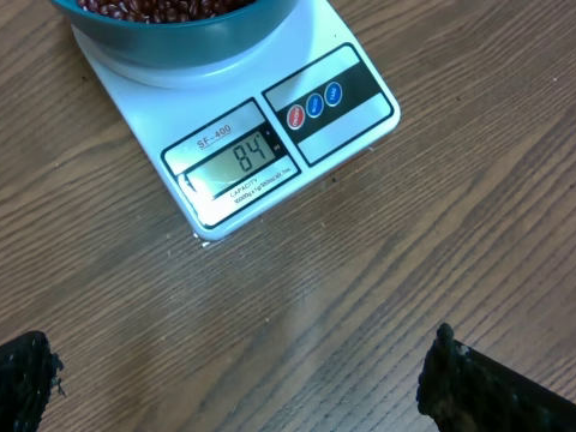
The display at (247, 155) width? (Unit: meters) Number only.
0.021

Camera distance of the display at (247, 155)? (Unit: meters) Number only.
0.235

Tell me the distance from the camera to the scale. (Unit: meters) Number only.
0.236

